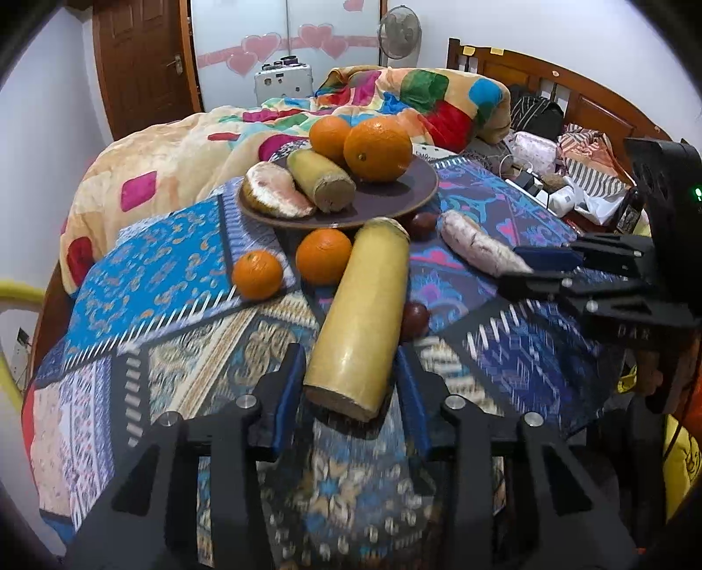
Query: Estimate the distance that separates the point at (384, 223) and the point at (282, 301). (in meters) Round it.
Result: 0.08m
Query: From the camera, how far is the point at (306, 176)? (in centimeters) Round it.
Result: 22cm
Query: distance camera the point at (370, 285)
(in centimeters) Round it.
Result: 13cm
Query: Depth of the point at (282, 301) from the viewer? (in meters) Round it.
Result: 0.17m
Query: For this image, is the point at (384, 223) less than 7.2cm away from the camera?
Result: no
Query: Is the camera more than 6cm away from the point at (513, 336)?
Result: yes
